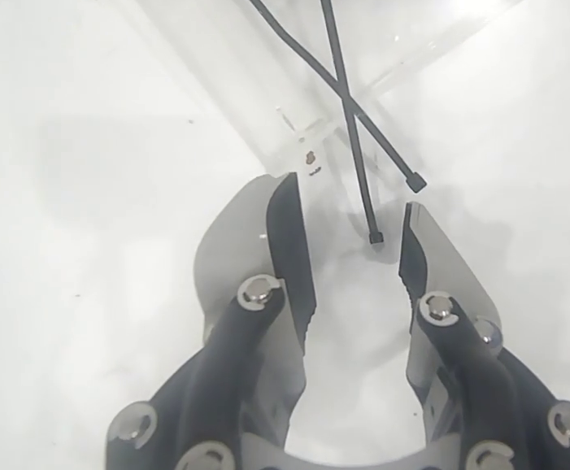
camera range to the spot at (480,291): 3.7 in
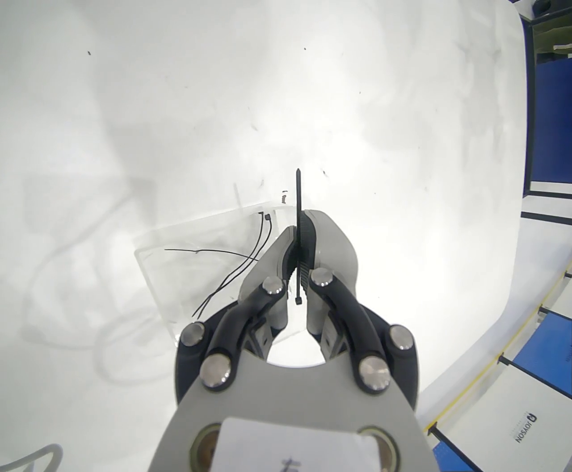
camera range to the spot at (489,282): 15.2 in
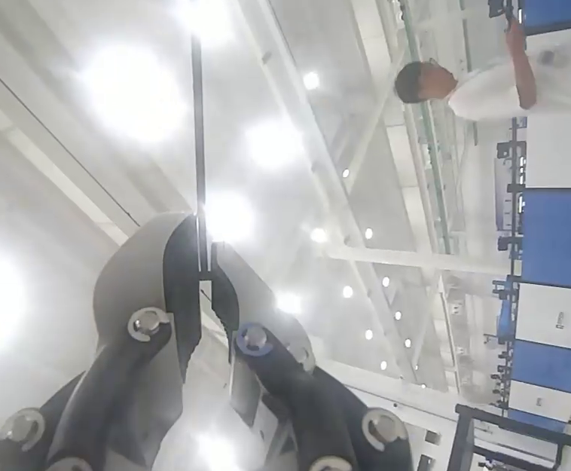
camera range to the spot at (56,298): 152.5 in
